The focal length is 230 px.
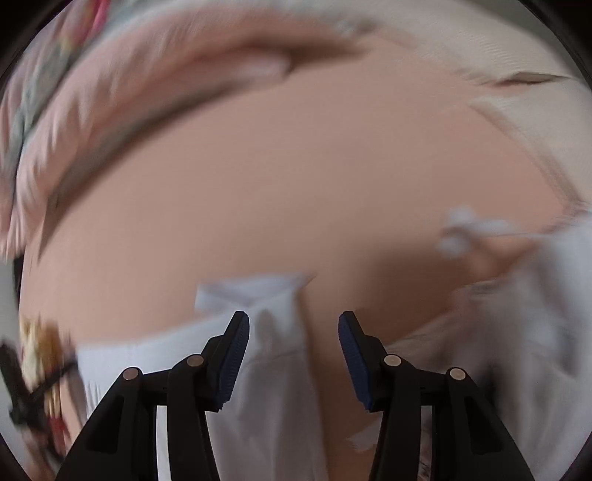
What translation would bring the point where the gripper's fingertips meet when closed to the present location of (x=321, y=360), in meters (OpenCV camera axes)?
(0.015, 0.030, 0.003)

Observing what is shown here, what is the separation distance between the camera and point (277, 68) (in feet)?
0.727

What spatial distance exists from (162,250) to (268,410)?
0.545ft

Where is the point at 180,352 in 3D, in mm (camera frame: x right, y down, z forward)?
(-93, 80, 156)

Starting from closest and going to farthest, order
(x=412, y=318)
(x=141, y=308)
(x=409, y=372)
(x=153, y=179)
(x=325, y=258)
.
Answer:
(x=409, y=372), (x=412, y=318), (x=325, y=258), (x=141, y=308), (x=153, y=179)

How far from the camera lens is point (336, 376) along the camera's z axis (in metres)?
0.127

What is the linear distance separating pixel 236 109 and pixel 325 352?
10.38 inches

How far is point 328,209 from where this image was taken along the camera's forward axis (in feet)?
0.521

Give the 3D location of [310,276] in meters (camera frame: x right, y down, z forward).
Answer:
(0.010, 0.015, 0.149)

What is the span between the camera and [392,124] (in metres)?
0.167

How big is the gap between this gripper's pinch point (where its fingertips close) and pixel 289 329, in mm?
19

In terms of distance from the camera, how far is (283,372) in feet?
0.443

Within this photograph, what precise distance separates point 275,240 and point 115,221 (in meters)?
0.237

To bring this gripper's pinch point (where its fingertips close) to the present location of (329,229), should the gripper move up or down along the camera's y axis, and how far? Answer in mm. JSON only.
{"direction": "up", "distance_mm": 53}

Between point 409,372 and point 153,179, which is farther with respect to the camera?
point 153,179

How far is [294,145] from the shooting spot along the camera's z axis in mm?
184

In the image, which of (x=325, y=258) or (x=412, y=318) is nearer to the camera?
(x=412, y=318)

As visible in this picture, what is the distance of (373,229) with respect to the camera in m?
0.146

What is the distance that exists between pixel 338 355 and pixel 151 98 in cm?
36.8

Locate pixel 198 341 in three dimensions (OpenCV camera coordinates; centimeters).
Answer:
(-7.4, 6.7, 15.5)

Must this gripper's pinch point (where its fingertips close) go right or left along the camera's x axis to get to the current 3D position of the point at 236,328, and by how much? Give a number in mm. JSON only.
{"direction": "left", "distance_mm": 28}

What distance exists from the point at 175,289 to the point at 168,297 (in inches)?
0.41

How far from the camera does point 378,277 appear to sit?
137 millimetres

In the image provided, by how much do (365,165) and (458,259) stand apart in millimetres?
98

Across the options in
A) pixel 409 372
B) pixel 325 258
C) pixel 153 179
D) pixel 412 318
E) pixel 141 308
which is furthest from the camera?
pixel 153 179

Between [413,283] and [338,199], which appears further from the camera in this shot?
[338,199]

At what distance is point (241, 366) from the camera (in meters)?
0.142
